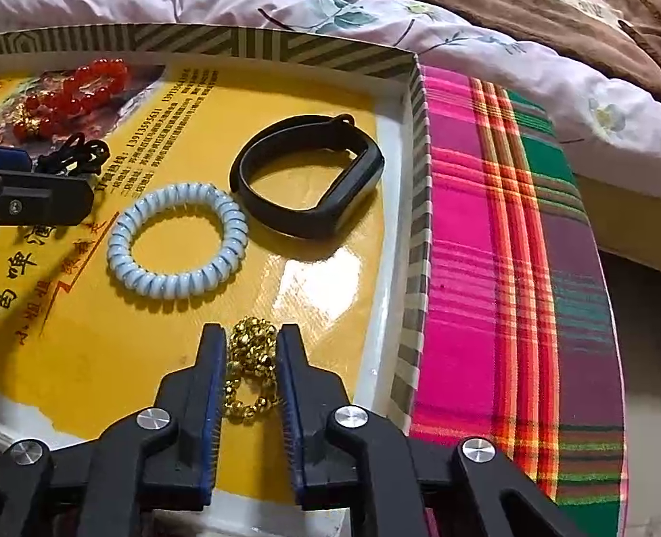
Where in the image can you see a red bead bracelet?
[74, 93]

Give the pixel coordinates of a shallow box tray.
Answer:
(413, 212)

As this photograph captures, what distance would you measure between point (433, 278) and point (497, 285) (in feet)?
0.098

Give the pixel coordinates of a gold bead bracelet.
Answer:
(250, 368)

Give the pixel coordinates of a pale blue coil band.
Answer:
[176,240]

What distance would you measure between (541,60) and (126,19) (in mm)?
563

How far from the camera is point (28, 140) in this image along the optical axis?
0.590 ft

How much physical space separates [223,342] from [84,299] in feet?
0.222

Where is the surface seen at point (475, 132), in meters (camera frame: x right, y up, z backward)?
(0.088, 0.077, -0.227)

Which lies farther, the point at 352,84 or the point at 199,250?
the point at 352,84

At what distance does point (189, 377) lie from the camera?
0.301 feet

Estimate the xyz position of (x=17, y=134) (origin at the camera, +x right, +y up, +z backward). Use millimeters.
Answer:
(-174, 75, -178)

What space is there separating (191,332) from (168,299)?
1.4cm

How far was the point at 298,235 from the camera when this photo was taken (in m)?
0.160

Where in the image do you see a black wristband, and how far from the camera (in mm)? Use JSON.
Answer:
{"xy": [308, 179], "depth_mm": 185}

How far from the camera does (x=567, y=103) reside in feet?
1.398

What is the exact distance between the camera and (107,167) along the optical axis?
0.571 ft

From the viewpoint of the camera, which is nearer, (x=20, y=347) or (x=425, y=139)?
(x=20, y=347)

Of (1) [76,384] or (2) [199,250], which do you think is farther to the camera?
(2) [199,250]

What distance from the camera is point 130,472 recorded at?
0.060 metres

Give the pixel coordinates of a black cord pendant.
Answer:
[74,157]

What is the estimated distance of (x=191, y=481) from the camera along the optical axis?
0.215ft

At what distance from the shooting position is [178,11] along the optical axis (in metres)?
0.451
